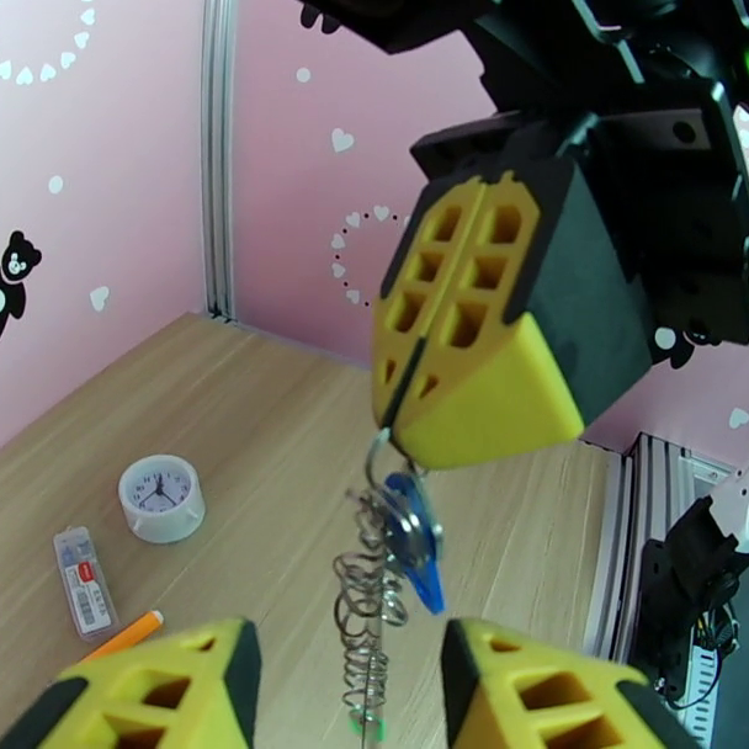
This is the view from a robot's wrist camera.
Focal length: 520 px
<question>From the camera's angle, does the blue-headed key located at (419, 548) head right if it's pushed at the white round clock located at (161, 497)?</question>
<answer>no</answer>
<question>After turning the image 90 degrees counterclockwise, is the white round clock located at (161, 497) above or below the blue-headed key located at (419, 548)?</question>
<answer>below</answer>
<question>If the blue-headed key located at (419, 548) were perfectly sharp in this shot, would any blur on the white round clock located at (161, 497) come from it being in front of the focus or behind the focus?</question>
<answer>behind the focus</answer>
